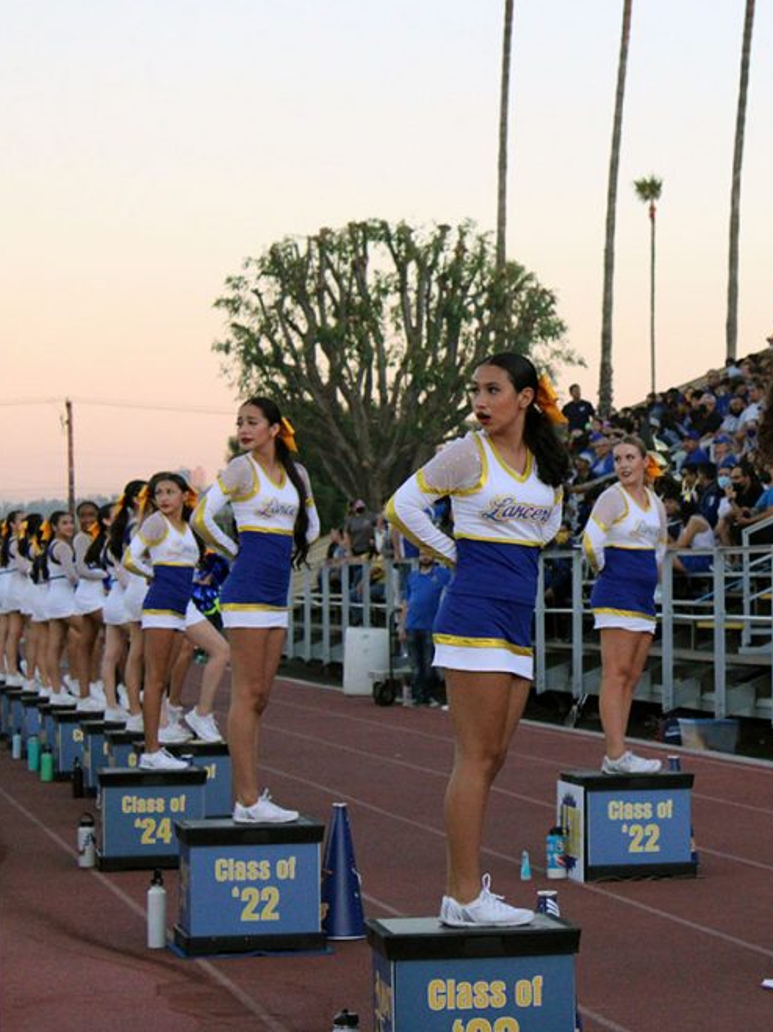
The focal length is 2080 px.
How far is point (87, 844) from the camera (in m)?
10.953
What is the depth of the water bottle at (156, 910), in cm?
850.0
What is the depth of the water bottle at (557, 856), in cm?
1062.5
